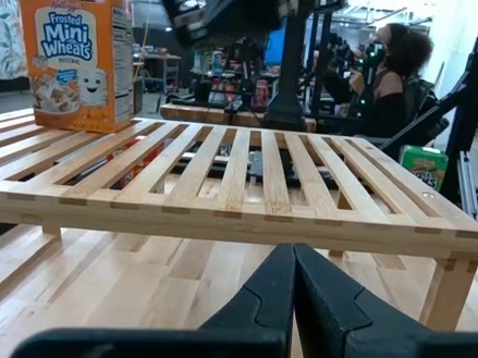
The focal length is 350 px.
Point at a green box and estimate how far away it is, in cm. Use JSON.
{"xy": [421, 159], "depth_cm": 63.2}
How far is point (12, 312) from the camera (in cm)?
33.7
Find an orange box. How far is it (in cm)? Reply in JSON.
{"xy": [78, 32], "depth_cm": 29.0}
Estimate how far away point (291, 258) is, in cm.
9.2
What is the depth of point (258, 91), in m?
1.897
